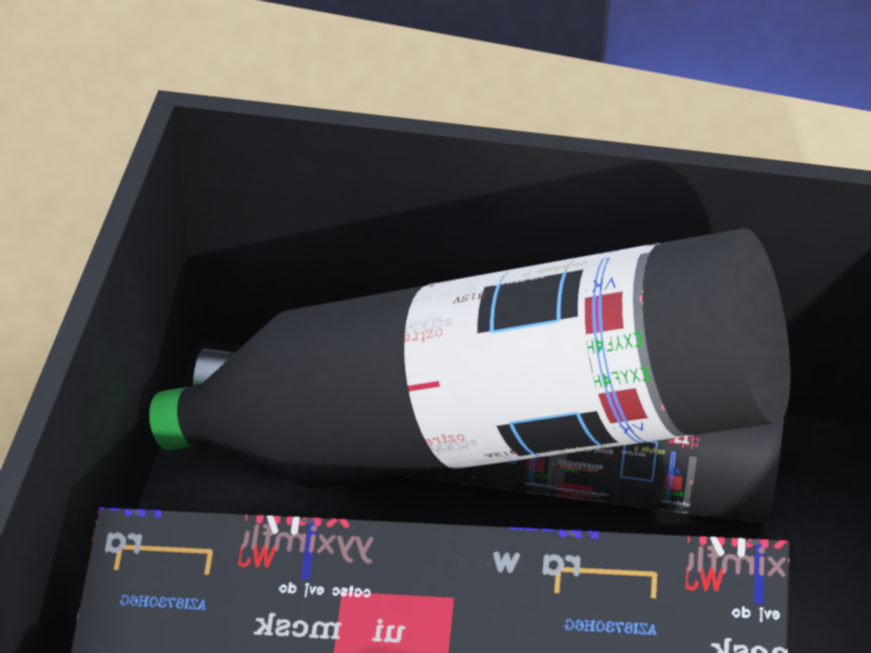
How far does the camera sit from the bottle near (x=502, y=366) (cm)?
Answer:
About 92.3 cm
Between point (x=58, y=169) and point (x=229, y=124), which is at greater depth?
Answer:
Point (x=58, y=169)
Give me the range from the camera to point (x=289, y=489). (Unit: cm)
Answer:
About 108.3 cm
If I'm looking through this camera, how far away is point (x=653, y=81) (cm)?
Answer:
About 133.9 cm
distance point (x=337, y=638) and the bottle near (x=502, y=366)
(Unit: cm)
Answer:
About 14.5 cm
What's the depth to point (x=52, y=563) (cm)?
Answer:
About 92.5 cm
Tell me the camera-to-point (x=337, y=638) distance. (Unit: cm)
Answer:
About 86.7 cm
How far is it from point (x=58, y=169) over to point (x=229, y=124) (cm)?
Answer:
About 25.5 cm
